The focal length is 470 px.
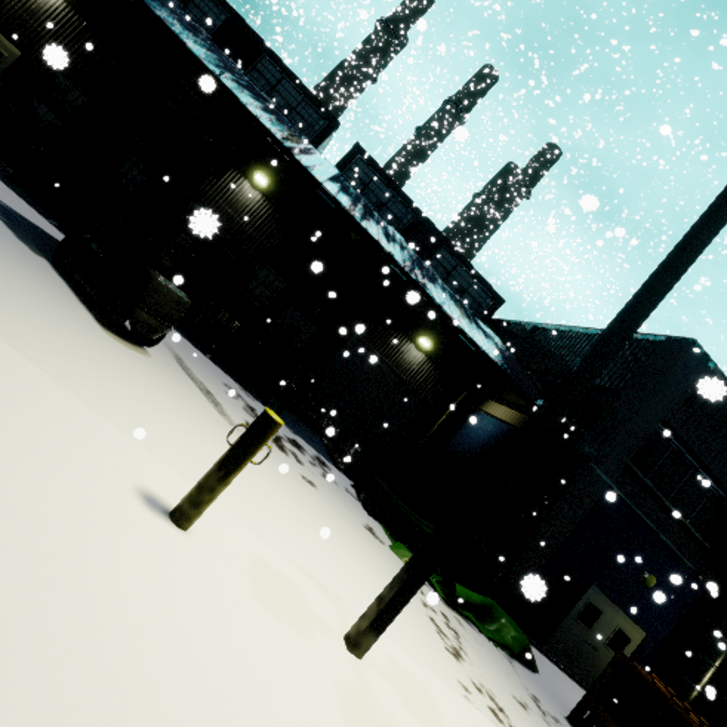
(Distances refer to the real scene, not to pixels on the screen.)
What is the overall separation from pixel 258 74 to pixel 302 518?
20.4 meters

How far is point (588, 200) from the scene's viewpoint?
184 inches

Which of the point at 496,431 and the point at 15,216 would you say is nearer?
the point at 15,216

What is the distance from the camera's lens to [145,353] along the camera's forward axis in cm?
818

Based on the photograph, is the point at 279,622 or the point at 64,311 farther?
the point at 64,311

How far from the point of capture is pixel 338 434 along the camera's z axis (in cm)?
1854

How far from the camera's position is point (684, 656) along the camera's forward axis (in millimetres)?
15905

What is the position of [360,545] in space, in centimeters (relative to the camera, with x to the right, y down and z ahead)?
(-7, 323, 876)

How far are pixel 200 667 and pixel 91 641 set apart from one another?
2.41 feet

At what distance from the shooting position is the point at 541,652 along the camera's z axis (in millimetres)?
14986

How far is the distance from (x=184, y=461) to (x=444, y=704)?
3834mm

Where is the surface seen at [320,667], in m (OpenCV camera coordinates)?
(-0.35, 2.37, 3.90)

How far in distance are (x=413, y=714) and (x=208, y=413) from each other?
5266 mm

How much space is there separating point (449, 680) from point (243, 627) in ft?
13.9

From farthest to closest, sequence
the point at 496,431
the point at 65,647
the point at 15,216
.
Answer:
the point at 496,431, the point at 15,216, the point at 65,647

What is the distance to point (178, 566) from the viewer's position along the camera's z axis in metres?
3.48

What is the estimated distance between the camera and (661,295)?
4811 millimetres

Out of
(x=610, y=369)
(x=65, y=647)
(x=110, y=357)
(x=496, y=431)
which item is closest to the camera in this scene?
(x=65, y=647)

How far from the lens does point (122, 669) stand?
93.9 inches

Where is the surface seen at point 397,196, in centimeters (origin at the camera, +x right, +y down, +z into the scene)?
(163, -819, 2252)

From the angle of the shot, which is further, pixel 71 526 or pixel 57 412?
pixel 57 412

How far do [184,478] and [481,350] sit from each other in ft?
36.3

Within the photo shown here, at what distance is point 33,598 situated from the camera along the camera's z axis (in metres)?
2.30
